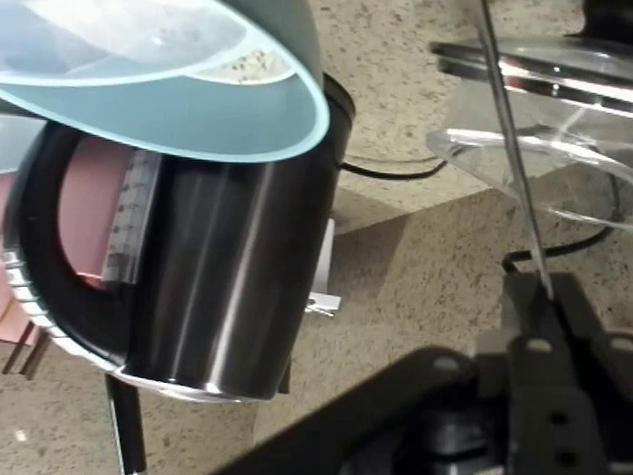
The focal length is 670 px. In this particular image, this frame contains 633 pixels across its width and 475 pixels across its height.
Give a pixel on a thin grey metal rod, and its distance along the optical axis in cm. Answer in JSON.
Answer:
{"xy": [509, 129], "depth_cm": 18.7}

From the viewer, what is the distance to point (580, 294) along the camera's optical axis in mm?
146

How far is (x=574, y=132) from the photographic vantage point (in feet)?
0.984

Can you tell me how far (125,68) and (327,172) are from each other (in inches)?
6.44

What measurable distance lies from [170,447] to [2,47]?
2.374 feet

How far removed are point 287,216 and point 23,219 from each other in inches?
6.59

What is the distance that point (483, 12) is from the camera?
0.571 feet

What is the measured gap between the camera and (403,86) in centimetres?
49.5

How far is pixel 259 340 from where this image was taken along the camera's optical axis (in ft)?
1.593

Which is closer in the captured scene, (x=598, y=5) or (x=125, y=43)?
(x=598, y=5)

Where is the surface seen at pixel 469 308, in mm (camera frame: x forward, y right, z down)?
(627, 146, 68)

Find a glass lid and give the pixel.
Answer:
[614,79]

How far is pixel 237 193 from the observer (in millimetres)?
497

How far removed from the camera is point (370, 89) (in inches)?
20.12

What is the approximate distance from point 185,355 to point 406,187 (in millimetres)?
329

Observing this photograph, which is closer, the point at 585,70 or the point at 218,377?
the point at 585,70

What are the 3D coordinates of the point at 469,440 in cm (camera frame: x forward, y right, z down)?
(11.9, 2.8, 3.7)

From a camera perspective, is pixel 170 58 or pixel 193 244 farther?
pixel 193 244

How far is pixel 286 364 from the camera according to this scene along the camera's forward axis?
1.660 ft
